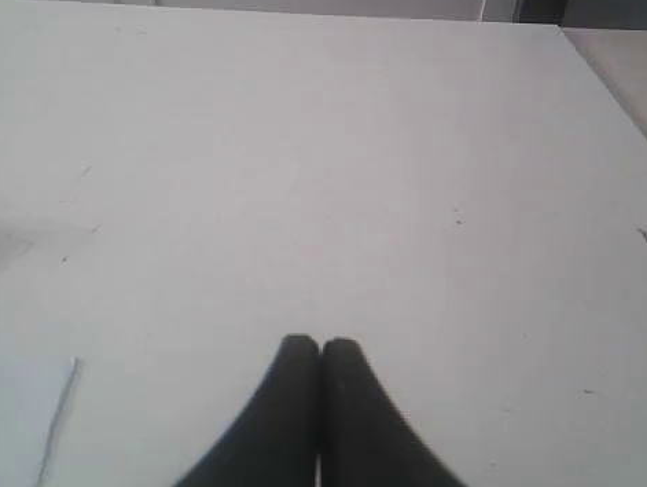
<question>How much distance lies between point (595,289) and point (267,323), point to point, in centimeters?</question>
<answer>Close to 18.9 centimeters.</answer>
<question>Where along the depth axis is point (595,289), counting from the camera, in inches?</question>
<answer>15.5 inches from the camera.</answer>
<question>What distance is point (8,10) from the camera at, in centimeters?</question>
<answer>That's 68.6 centimeters.</answer>
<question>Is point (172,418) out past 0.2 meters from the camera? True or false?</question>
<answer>true</answer>
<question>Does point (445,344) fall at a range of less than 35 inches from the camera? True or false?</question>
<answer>true</answer>
